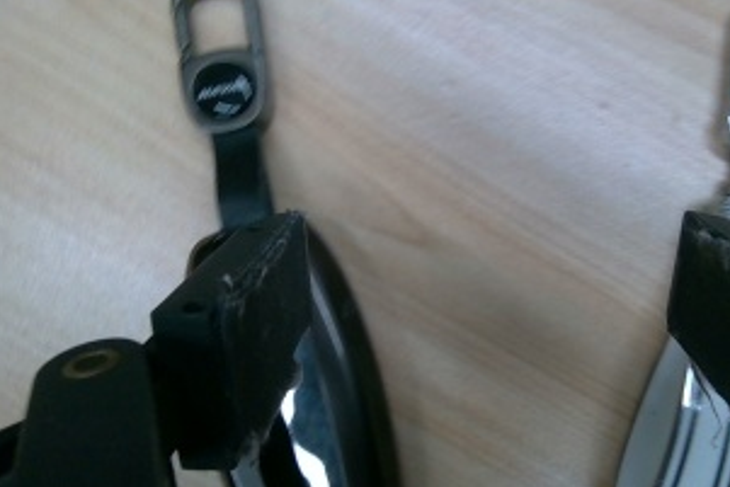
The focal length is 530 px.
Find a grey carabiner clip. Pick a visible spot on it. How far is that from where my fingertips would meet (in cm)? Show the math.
Where the fingertips would meet: at (489, 255), depth: about 11.2 cm
Grey carabiner clip: at (224, 83), depth: about 13.1 cm
Forward = object depth - fingertip depth = 13.1 - 11.2 = 1.9 cm
Right of the fingertips: about -6.4 cm
Down from the fingertips: about -4.2 cm
Distance = sqrt(forward^2 + right^2 + down^2) = sqrt(1.9^2 + (-6.4)^2 + (-4.2)^2) = 7.9 cm
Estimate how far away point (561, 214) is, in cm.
13.8
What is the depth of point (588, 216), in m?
0.139
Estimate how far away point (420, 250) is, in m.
0.136
